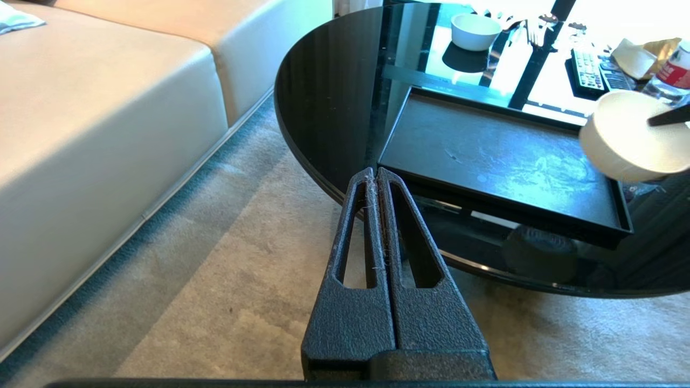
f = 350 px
Q1. Is the spot at pixel column 673, row 249 farther from the camera than the dish @ column 625, row 137, or is it the other way around?
A1. spot at pixel column 673, row 249

Q2. Is the spot at pixel column 526, row 31 farther from the camera than the black tray @ column 485, row 157, or is it the other way around?
A2. spot at pixel column 526, row 31

Q3. Is the spot at pixel column 299, row 260 farther from the camera than the spot at pixel column 631, row 92, or is it the other way around?
A3. spot at pixel column 299, row 260

Q4. Is the spot at pixel column 522, row 88 farther from the camera than the spot at pixel column 513, row 122, or is it the other way around?
A4. spot at pixel column 522, row 88

Q5. Is the spot at pixel column 456, row 257 more distant from the camera than 9 inches? Write 1 for yes and 0 for no.
A5. 1

Q6. How much is the distance from the dish @ column 625, row 137 to the spot at pixel column 526, row 31, in inches? Leave out the unit.
A6. 27.2

